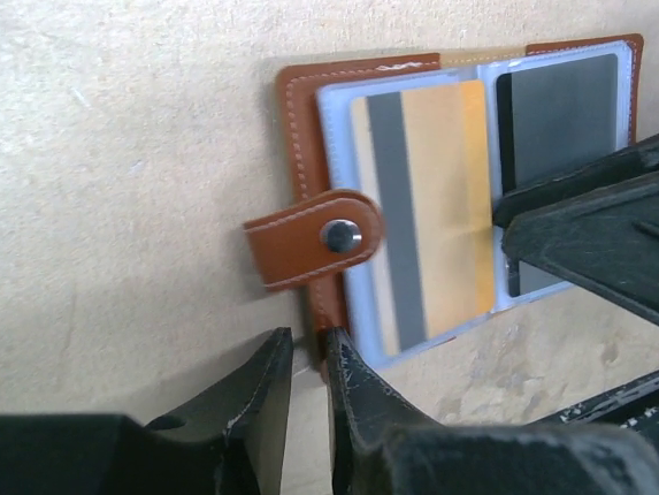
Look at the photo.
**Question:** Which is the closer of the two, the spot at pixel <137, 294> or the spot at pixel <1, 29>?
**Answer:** the spot at pixel <1, 29>

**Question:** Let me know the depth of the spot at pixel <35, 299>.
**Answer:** approx. 11.9 cm

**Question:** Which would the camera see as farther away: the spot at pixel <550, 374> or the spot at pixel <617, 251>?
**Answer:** the spot at pixel <550, 374>

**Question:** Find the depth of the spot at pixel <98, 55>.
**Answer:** approx. 11.4 cm

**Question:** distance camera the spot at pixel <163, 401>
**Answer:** approx. 13.9 cm

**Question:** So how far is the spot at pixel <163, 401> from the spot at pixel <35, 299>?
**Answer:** approx. 4.8 cm

